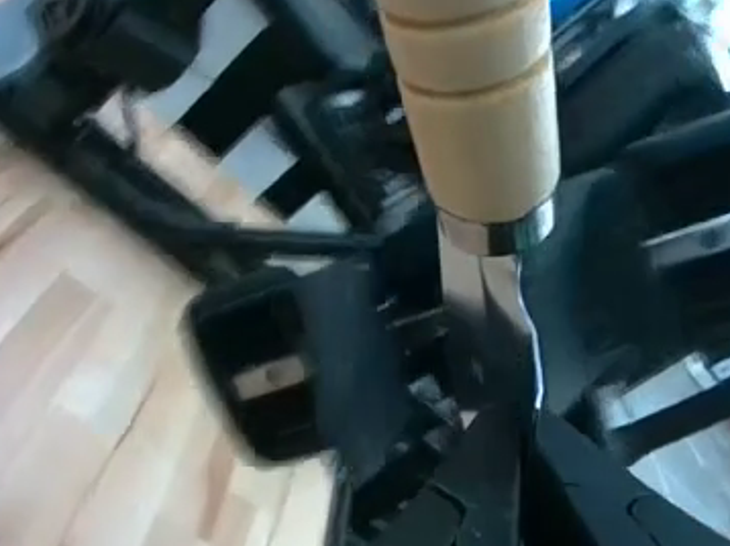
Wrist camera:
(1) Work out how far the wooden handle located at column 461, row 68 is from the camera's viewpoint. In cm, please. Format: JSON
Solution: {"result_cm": 8.2}
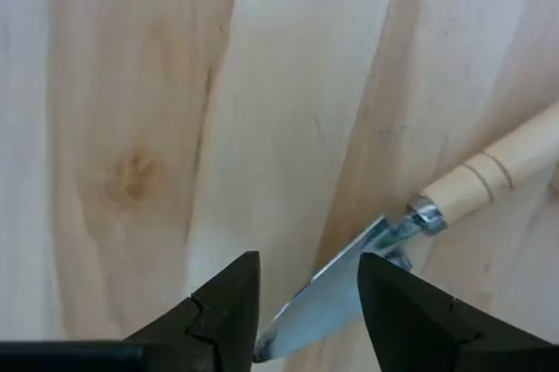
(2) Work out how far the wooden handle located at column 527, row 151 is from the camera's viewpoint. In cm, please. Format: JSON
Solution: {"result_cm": 14.1}
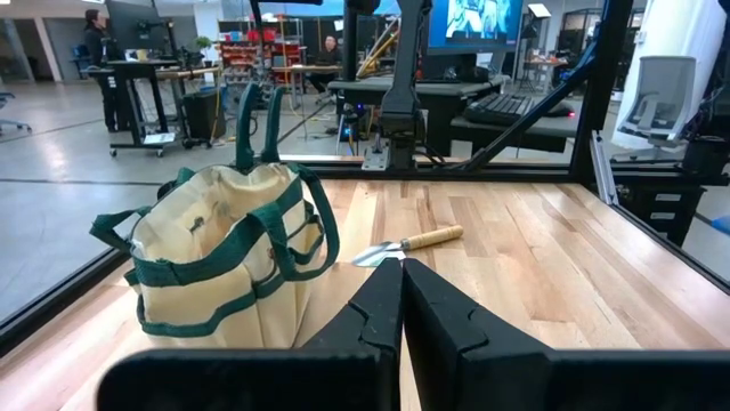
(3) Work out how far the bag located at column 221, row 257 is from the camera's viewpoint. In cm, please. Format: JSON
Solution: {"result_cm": 23.1}
